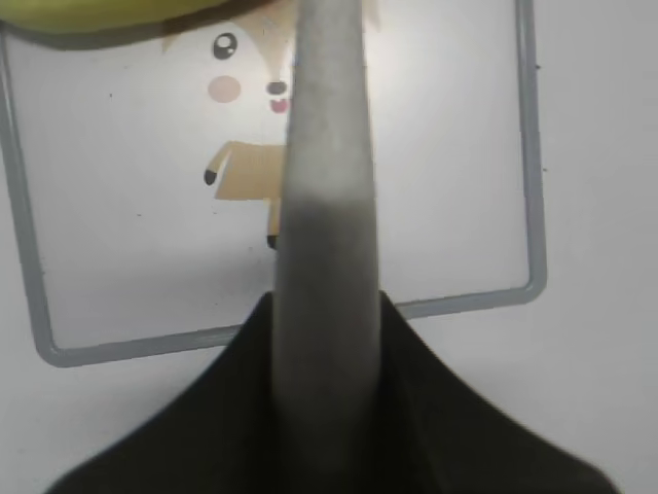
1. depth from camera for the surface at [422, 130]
0.212 meters, roughly.
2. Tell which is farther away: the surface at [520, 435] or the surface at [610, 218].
the surface at [610, 218]
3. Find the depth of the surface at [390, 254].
Estimated at 0.218 meters.
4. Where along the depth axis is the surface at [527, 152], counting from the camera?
0.214 meters from the camera.
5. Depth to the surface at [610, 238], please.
Roughly 0.223 meters.
